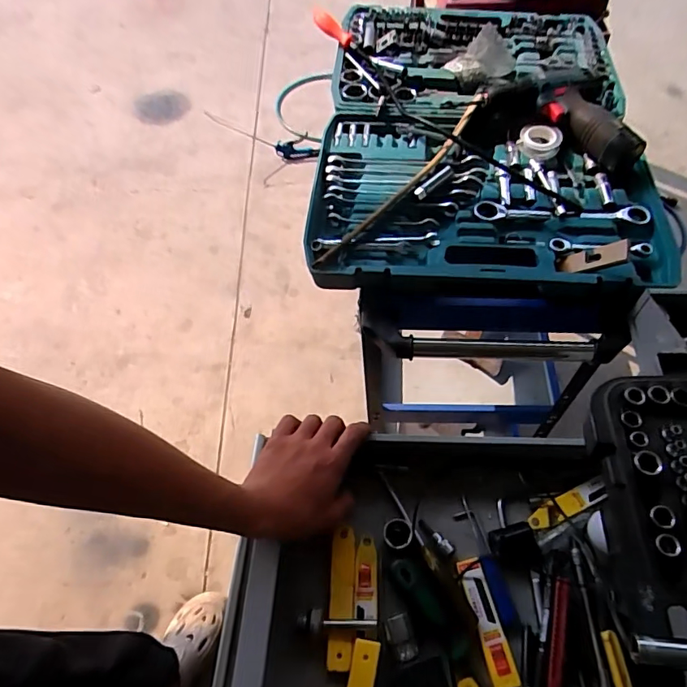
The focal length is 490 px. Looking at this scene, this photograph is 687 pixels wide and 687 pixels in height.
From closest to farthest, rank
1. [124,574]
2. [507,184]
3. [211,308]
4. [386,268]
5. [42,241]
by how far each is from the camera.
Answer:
1. [386,268]
2. [507,184]
3. [124,574]
4. [211,308]
5. [42,241]

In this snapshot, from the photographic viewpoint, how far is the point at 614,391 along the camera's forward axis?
0.392 metres

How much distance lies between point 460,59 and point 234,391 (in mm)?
981

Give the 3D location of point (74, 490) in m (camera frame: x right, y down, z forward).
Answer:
(-0.163, 0.090, 0.306)

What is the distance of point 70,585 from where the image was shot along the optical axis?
1.108m

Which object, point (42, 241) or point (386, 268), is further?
point (42, 241)

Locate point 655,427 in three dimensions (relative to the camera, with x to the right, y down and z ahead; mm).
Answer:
(257, 69, 379)

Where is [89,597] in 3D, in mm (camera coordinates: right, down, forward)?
(-561, 566, 1103)

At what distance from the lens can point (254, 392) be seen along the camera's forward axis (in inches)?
55.16

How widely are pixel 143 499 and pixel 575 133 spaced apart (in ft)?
2.341

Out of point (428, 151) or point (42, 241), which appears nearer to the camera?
point (428, 151)

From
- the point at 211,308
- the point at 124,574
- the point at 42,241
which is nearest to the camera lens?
the point at 124,574

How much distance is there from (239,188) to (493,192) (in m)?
1.253

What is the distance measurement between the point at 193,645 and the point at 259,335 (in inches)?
30.95

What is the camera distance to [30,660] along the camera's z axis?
70.2 centimetres

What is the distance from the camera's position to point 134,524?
1.114 metres

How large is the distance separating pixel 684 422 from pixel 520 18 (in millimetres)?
802

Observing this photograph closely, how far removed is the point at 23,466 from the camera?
0.280 metres

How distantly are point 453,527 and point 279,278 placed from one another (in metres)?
1.132

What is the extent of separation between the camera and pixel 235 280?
154.7 centimetres

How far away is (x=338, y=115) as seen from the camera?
749 mm

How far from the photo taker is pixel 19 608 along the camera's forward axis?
111.1 centimetres
